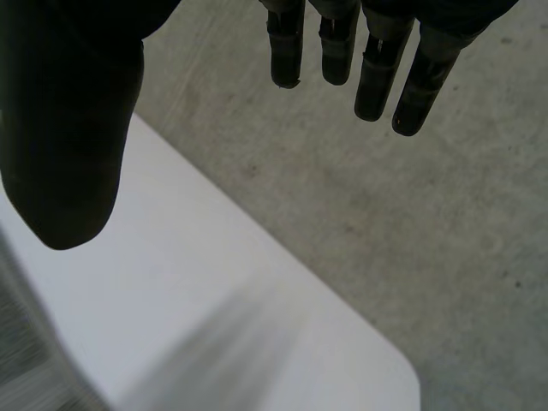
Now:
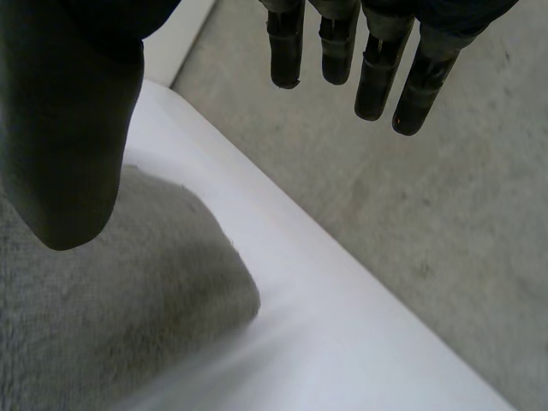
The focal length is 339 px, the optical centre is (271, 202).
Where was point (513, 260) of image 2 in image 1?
[320, 152]
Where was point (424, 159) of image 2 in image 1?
[244, 56]
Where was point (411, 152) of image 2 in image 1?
[232, 50]
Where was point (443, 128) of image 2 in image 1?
[259, 21]
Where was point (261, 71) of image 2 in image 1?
out of view
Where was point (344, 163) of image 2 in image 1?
[175, 66]
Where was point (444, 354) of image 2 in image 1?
[264, 243]
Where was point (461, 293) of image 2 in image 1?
[282, 187]
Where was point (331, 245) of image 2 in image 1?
[166, 153]
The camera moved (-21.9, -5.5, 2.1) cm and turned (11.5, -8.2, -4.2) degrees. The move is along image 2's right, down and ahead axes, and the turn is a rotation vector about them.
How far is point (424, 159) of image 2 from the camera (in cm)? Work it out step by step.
In image 1: (244, 56)
Lens distortion: small
With the camera's turn undone = (244, 56) rotated by (-11.5, 8.2, 4.2) degrees = (301, 131)
Disparity in x = 301 - 424 = -123 px
Pixels from centre = 301 - 271 = 30 px
Depth = (focal length * move right - pixels from centre * move ahead) / disparity = (339 * (-21.9) - 30 * 2.1) / (-123) = (-7424.1 - 63) / (-123) = -7487.1 / (-123) = 60.9 cm
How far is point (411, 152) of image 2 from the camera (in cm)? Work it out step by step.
In image 1: (232, 50)
Lens distortion: small
With the camera's turn undone = (232, 50) rotated by (-11.5, 8.2, 4.2) degrees = (290, 126)
Disparity in x = 290 - 411 = -121 px
Pixels from centre = 290 - 271 = 19 px
Depth = (focal length * move right - pixels from centre * move ahead) / disparity = (339 * (-21.9) - 19 * 2.1) / (-121) = (-7424.1 - 39.9) / (-121) = -7464 / (-121) = 61.7 cm
